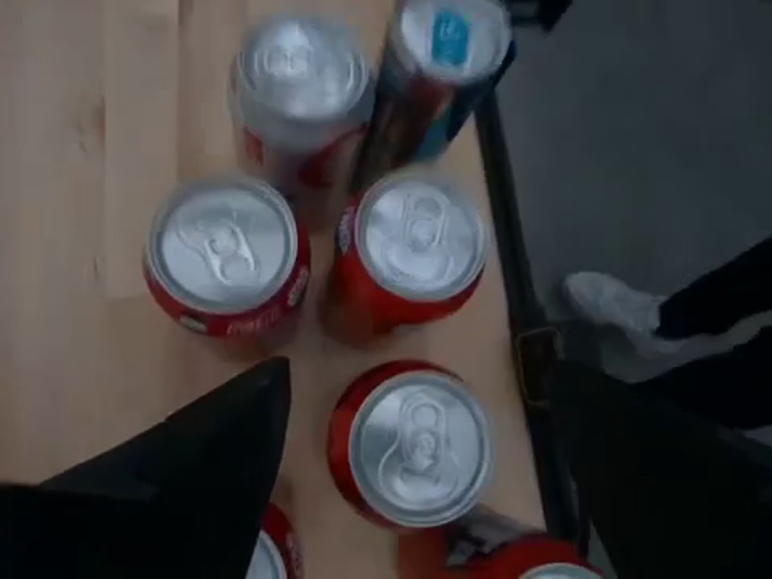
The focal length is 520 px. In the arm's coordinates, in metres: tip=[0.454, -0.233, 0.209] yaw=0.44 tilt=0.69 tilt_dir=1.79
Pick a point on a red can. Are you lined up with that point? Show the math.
Red can: pixel (418, 447)
Going straight down, the gripper lands at: (366, 418)
Gap right in the picture: about 0.019 m
Gap up in the picture: about -0.010 m
Picture right, in the arm's axes = (cos(yaw), sin(yaw)) = (cos(0.44), sin(0.44)) = (0.905, 0.426)
Picture up, in the arm's axes = (-sin(yaw), cos(yaw)) = (-0.426, 0.905)
Move = gap right * picture right + gap up * picture up = 0.019 * (0.905, 0.426) + (-0.010) * (-0.426, 0.905) = (0.021, -0.001) m
Target = tip + move = (0.454, -0.233) + (0.021, -0.001) = (0.475, -0.234) m
Length of the move = sqrt(0.021^2 + (-0.001)^2) = 0.021 m
Lined up (within 0.02 m)? 0.021 >= 0.02, so no
